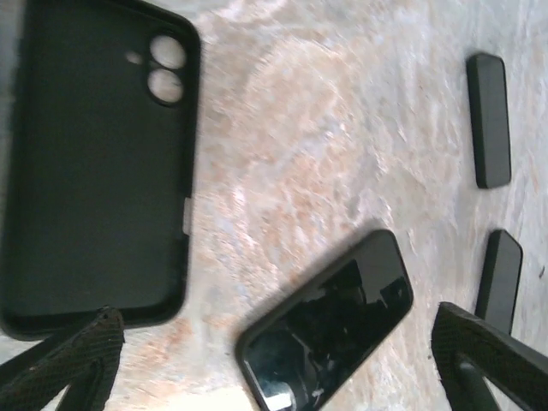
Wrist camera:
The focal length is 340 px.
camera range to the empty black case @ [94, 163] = 14.5 cm
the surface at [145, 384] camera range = 16.0 cm
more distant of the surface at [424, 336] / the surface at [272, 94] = the surface at [424, 336]
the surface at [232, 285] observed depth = 18.9 cm
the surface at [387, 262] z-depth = 25.4 cm
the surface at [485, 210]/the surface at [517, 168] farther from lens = the surface at [517, 168]
